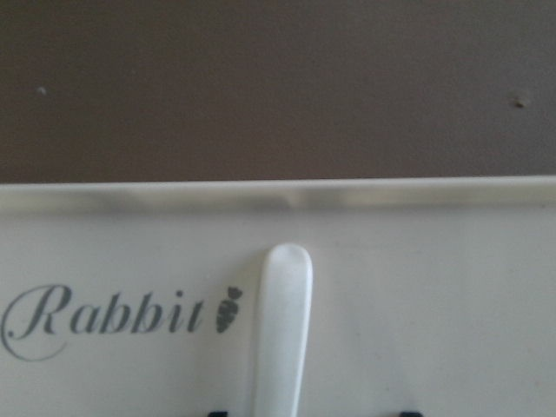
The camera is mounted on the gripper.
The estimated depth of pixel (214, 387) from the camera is 5.9 inches.
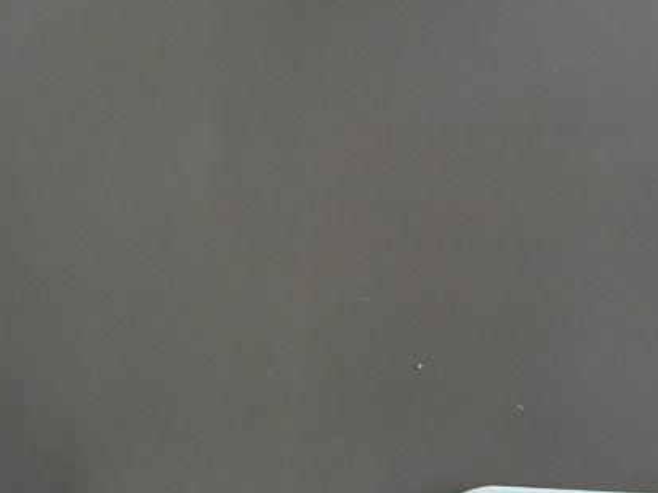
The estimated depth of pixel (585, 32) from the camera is 14.0 inches.
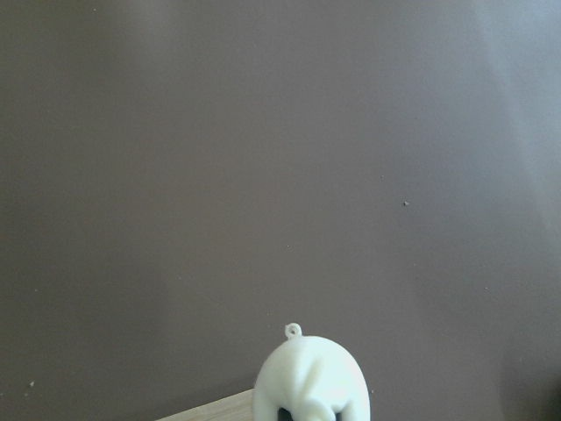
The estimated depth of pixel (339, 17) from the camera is 13.7 inches.
